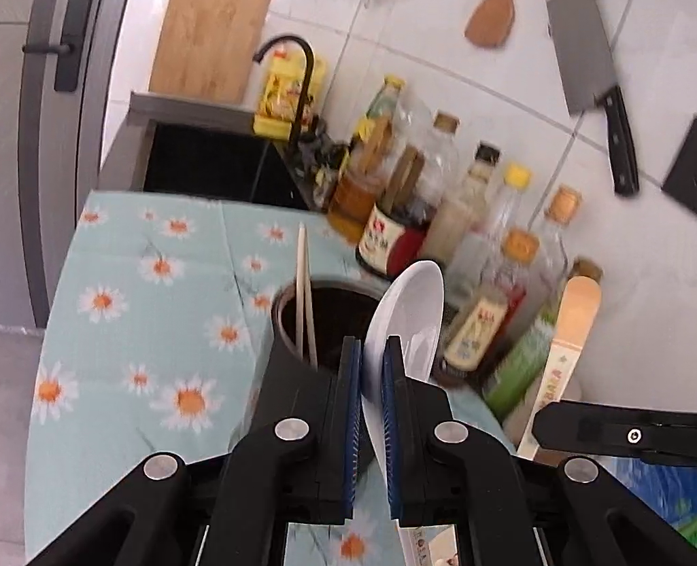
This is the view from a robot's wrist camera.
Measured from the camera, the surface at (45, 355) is 321mm away.
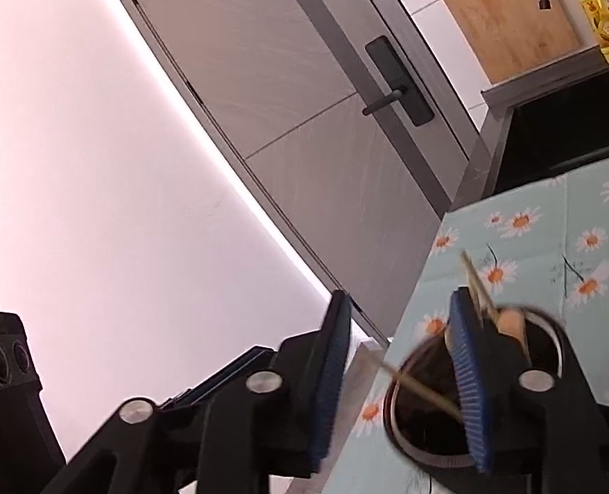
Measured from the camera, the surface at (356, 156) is 1360mm away.
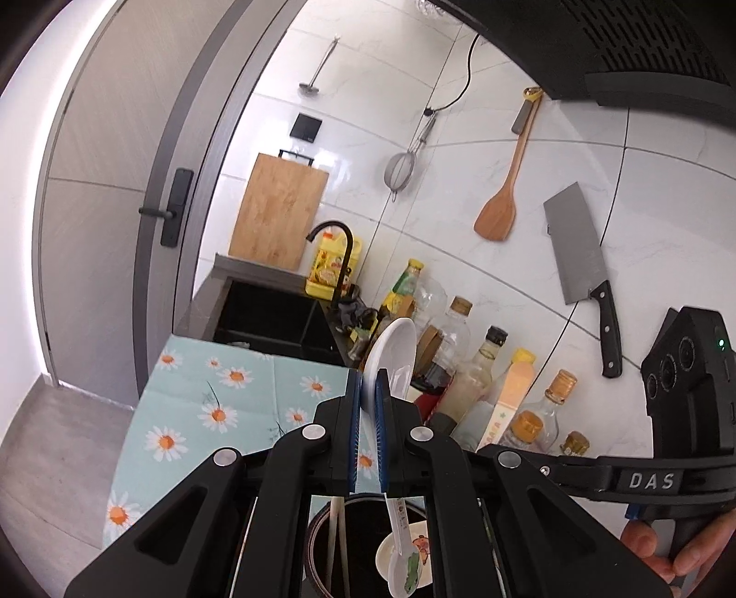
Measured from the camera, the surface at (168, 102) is 594mm away.
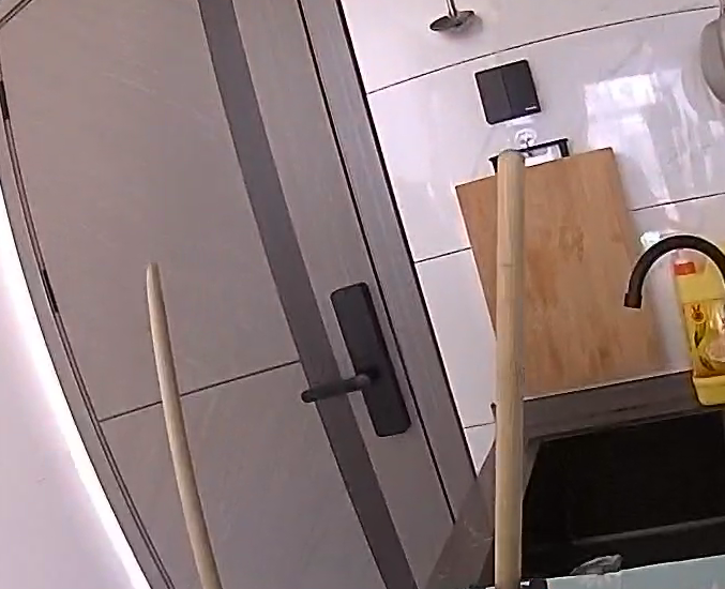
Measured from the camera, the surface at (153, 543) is 1492mm away.
